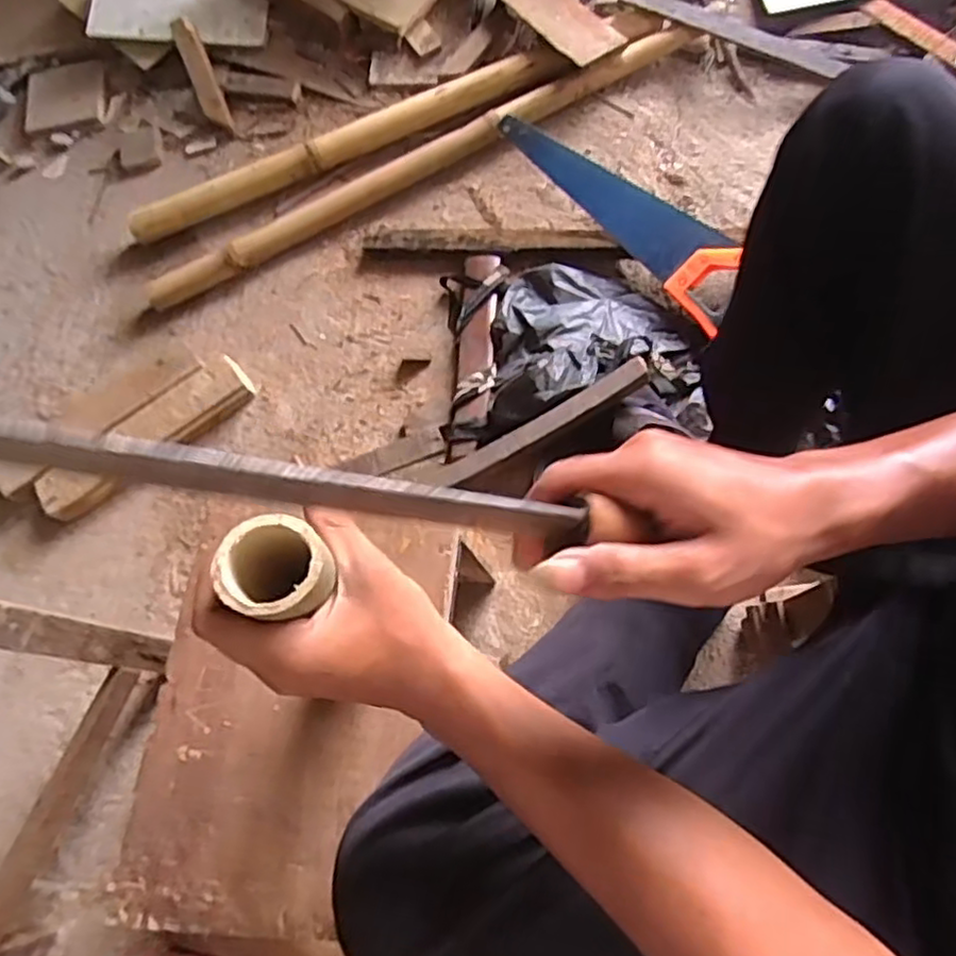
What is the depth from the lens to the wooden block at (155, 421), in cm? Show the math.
Opposite edges: (39, 508), (241, 368)
True size across the line of sight ≈ 30.1 cm
Apparent size = √((241 − 39)² + (508 − 368)²) = 246 px
Focal length ≈ 700 px
Distance from the camera = focal length × true size ÷ apparent size = 700 × 30.1 ÷ 246 = 85.7 cm
